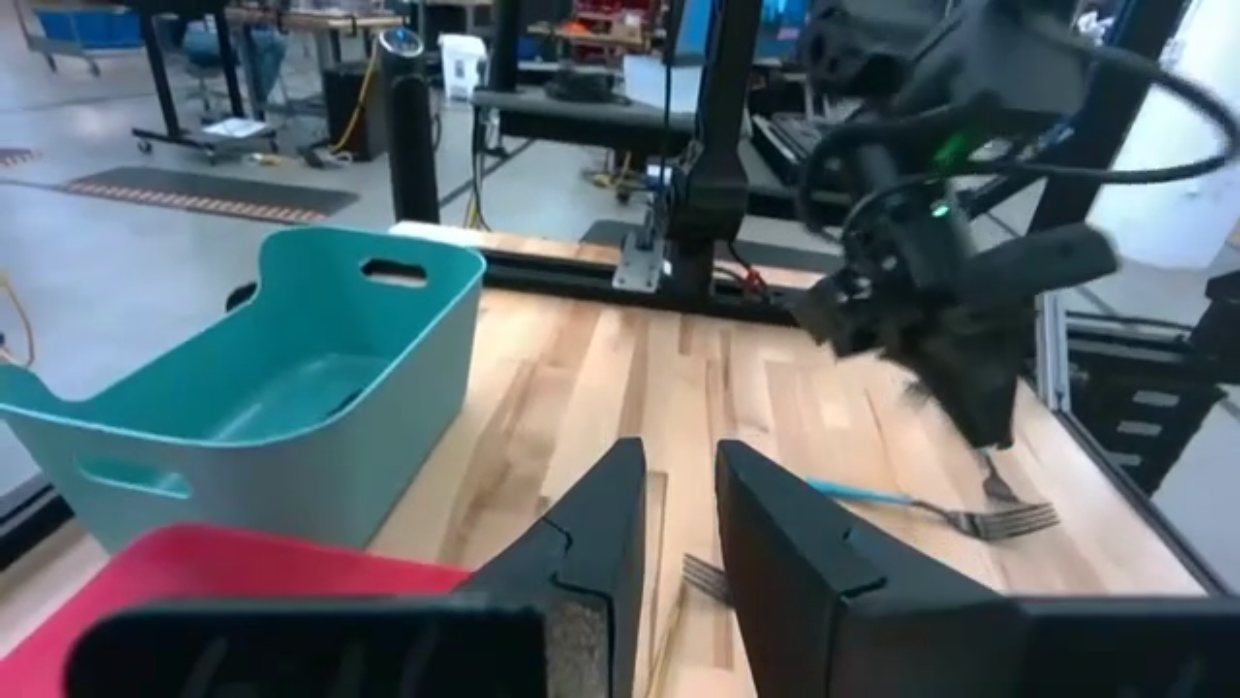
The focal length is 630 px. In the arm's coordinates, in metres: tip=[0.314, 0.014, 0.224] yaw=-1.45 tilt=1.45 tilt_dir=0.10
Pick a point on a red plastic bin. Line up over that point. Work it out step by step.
Red plastic bin: pixel (196, 561)
Spot straight below the gripper: below the picture
Offset right in the picture ≈ -0.203 m
Offset up in the picture ≈ 0.135 m
Picture right, in the arm's axes = (cos(yaw), sin(yaw)) = (cos(-1.45), sin(-1.45)) = (0.121, -0.993)
Picture up, in the arm's axes = (-sin(yaw), cos(yaw)) = (0.993, 0.121)
Move = offset right · picture right + offset up · picture up = -0.203 · (0.121, -0.993) + 0.135 · (0.993, 0.121) = (0.109, 0.218) m
Target = tip + move = (0.314, 0.014) + (0.109, 0.218) = (0.423, 0.232) m
Distance to move = √(0.109² + 0.218²) = 0.244 m
Lined up before moving (within 0.02 m)? 0.244 ≥ 0.02, so no
